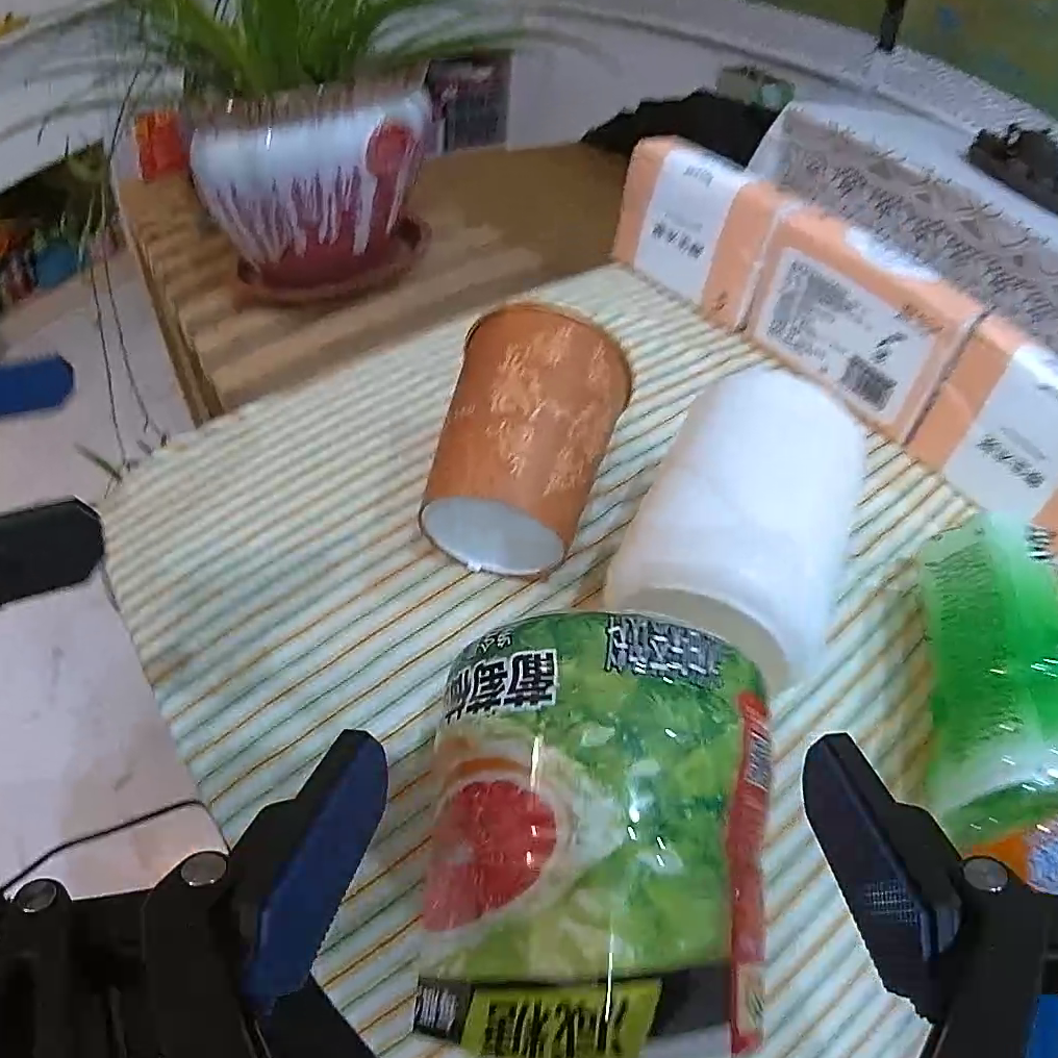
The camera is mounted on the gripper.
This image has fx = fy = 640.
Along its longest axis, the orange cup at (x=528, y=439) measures 10.1 cm.
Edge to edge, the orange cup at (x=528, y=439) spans 5.7 cm.
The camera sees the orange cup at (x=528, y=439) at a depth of 20.7 cm.
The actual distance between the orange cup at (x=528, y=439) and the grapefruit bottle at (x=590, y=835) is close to 13.6 cm.
